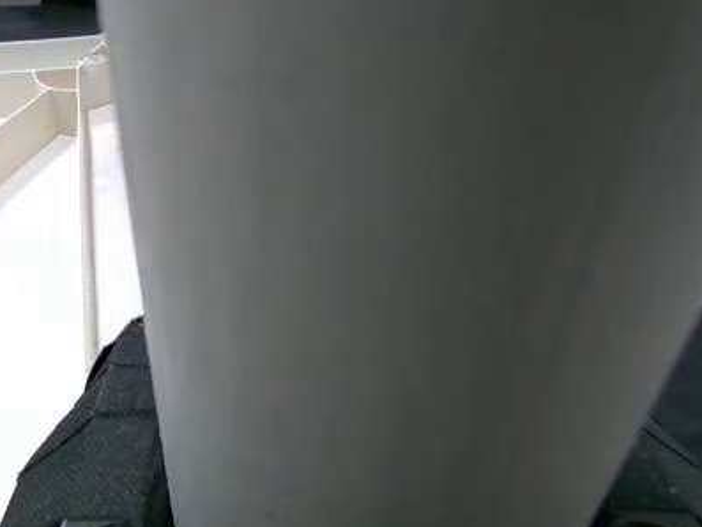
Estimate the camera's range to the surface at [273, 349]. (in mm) It's about 55 millimetres away.
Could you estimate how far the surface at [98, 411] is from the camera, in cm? 6.9 centimetres or so.
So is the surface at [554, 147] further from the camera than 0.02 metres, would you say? yes
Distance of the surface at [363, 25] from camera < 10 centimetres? yes
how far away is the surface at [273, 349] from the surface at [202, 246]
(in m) About 0.010 metres, straight-line.
